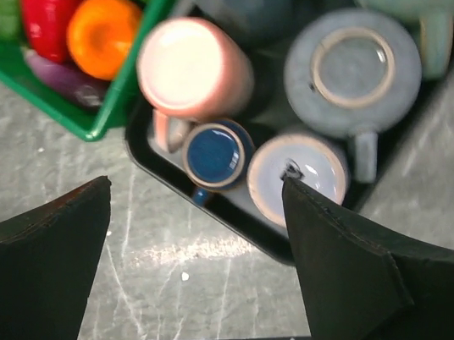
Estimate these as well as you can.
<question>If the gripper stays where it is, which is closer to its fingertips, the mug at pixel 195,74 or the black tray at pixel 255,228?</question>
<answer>The mug.</answer>
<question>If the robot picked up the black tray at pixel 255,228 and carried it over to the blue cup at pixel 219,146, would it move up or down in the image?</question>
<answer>Up.</answer>
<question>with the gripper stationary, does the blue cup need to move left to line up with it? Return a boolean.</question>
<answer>True</answer>
